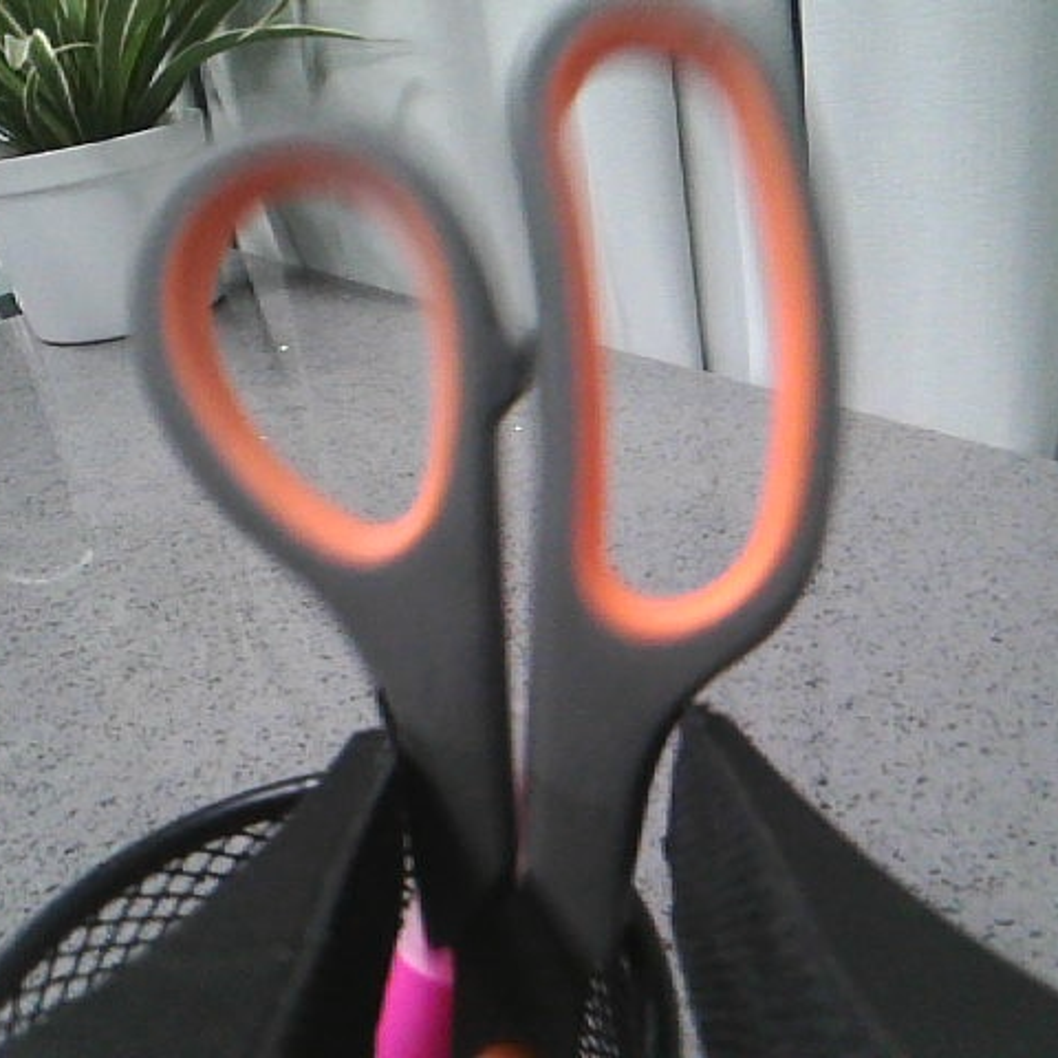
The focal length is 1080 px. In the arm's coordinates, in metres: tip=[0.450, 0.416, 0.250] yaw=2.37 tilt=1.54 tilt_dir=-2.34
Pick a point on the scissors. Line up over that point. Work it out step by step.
Scissors: pixel (527, 865)
Spot straight below the gripper: (550, 799)
Offset right in the image: about -0.002 m
Offset up in the image: about -0.014 m
Image right, in the arm's axes = (cos(yaw), sin(yaw)) = (cos(2.37), sin(2.37)) = (-0.717, 0.697)
Image up, in the arm's axes = (-sin(yaw), cos(yaw)) = (-0.697, -0.717)
Move = offset right * image right + offset up * image up = -0.002 * (-0.717, 0.697) + (-0.014) * (-0.697, -0.717) = (0.011, 0.009) m
Target = tip + move = (0.450, 0.416) + (0.011, 0.009) = (0.461, 0.425) m
Distance to move = sqrt(0.011^2 + 0.009^2) = 0.014 m
Lined up already (within 0.02 m)? 0.014 < 0.02, so yes
